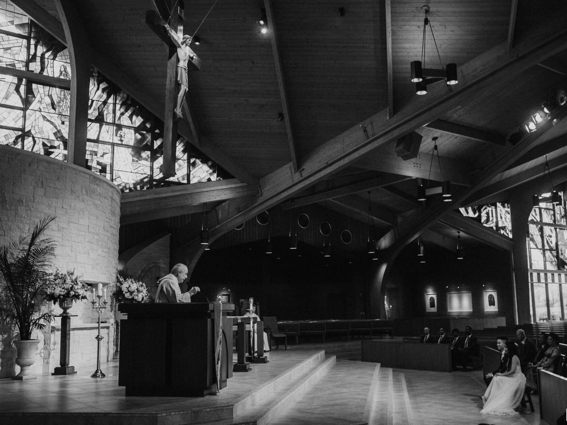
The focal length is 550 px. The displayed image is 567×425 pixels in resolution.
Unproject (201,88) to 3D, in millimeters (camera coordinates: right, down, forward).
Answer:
(-1701, -2566, 11364)

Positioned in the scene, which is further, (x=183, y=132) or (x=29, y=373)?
(x=183, y=132)

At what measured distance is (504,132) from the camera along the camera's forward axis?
44.1ft

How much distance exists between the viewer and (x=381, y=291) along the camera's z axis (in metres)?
20.3

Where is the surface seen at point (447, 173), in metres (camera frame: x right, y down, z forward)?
(4.40, -1.04, 14.60)

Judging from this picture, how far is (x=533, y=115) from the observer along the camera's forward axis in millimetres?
12023

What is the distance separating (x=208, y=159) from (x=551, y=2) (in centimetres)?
781

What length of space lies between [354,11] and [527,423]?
6.71 metres

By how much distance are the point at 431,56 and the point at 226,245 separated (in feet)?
30.6

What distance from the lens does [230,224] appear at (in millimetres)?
14313

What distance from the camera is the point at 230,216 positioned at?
46.3ft

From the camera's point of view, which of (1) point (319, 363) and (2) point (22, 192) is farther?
(1) point (319, 363)

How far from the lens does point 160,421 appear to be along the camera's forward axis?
4.06 m

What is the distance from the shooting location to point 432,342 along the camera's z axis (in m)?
13.2

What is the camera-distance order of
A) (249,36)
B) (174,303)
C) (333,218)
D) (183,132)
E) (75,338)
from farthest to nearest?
1. (333,218)
2. (183,132)
3. (249,36)
4. (75,338)
5. (174,303)

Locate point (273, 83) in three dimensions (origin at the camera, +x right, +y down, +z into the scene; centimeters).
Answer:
(-20, -257, 1090)

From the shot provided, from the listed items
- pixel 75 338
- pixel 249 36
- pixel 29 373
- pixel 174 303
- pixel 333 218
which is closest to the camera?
pixel 174 303

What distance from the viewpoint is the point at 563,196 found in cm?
2302

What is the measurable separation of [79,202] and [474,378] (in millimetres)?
8094

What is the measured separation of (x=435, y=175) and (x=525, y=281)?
9627 mm

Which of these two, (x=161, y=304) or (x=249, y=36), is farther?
(x=249, y=36)

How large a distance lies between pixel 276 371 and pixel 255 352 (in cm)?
234

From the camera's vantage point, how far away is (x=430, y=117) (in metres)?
9.90
